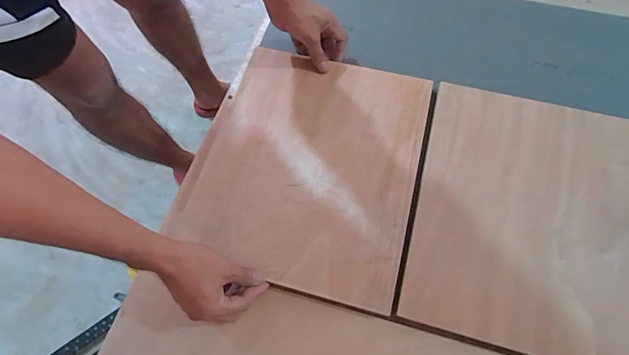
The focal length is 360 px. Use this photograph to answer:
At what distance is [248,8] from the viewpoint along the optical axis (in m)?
1.288

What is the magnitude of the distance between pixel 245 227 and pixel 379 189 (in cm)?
19.6

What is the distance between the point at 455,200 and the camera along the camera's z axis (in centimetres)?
51.4

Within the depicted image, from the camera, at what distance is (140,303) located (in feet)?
1.555

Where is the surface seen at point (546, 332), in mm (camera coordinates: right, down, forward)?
(280, 186, 436)

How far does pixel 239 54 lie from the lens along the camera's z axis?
47.77 inches

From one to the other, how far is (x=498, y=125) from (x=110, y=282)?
0.918 metres

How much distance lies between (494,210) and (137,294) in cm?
50.0

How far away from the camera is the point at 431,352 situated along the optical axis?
1.484 ft

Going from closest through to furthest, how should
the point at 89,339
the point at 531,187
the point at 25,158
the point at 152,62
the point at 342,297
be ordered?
the point at 25,158
the point at 342,297
the point at 531,187
the point at 89,339
the point at 152,62

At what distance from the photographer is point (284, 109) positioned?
1.892ft

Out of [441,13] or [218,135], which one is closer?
[218,135]

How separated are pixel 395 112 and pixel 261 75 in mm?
228

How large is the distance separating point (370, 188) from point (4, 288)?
0.963 metres

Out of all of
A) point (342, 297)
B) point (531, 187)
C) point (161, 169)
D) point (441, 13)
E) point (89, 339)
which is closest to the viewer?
point (342, 297)

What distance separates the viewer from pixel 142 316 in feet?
1.538

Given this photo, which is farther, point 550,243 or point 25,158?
point 550,243

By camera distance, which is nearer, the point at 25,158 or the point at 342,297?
the point at 25,158

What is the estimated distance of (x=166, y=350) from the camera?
45.8 centimetres

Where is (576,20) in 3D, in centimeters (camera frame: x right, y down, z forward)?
(47.8, -28.6, 65.9)

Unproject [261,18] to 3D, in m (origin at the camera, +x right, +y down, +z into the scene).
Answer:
(-0.189, -0.561, 1.278)

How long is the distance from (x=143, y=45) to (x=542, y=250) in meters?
1.249

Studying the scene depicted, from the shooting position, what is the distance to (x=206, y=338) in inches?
18.37
